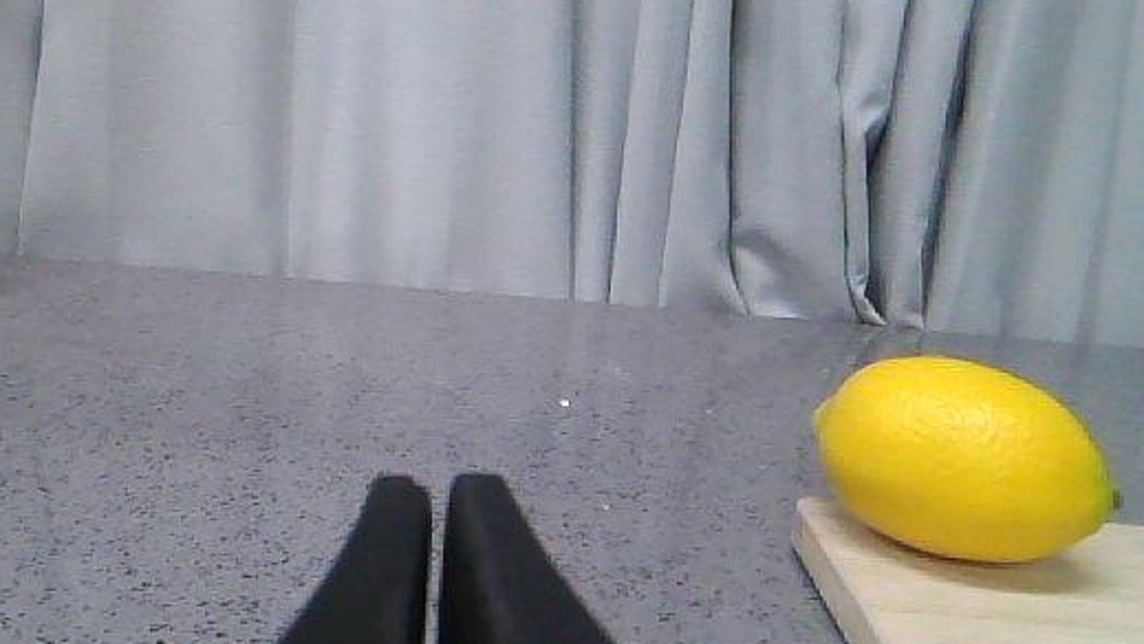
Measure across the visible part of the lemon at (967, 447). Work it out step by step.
Physical size ≈ 6.4 cm
Opposite edges: (952, 559), (980, 363)
Apparent size = √((980 - 952)² + (559 - 363)²) = 198 px
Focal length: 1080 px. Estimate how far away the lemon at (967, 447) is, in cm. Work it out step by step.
Depth = focal length × physical size / apparent size = 1080 × 6.4 / 198 = 34.9 cm
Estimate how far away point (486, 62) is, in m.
0.70
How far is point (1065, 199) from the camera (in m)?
0.73
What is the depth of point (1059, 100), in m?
0.71
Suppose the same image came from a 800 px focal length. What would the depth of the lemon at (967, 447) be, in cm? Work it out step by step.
Depth = focal length × physical size / apparent size = 800 × 6.4 / 198 = 25.9 cm
